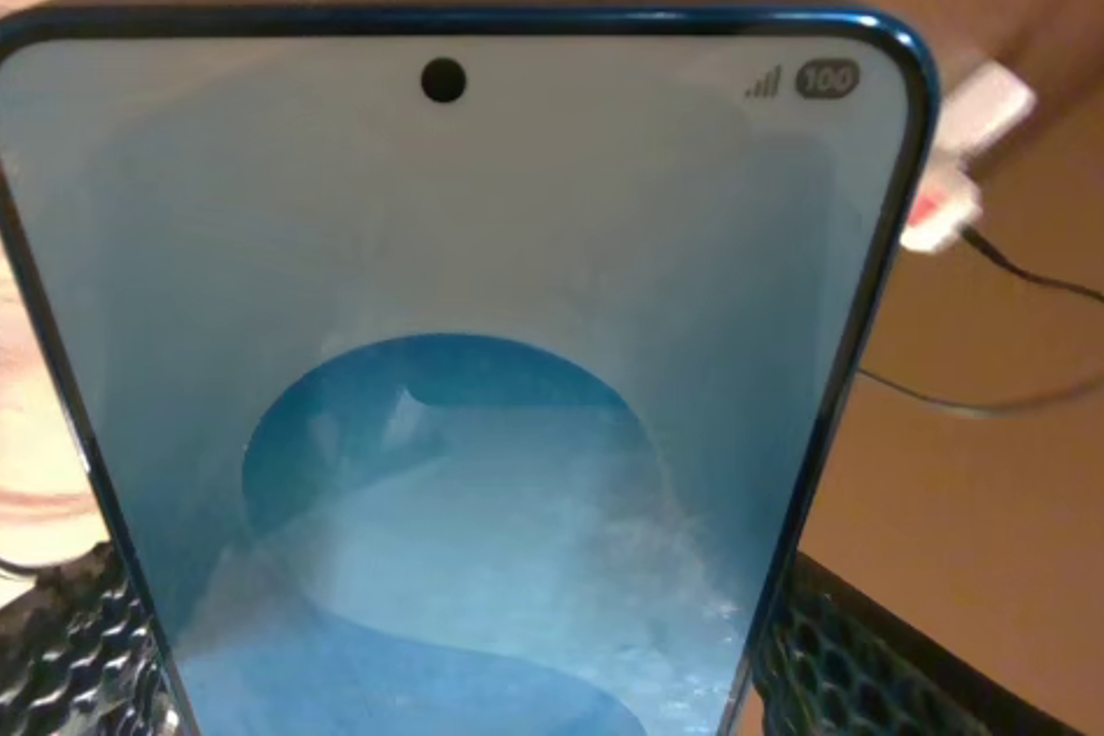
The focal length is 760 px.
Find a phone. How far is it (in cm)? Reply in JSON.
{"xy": [453, 245], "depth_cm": 6.8}
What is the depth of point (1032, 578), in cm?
73.4
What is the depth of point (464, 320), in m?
0.072
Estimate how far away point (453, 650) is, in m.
0.092
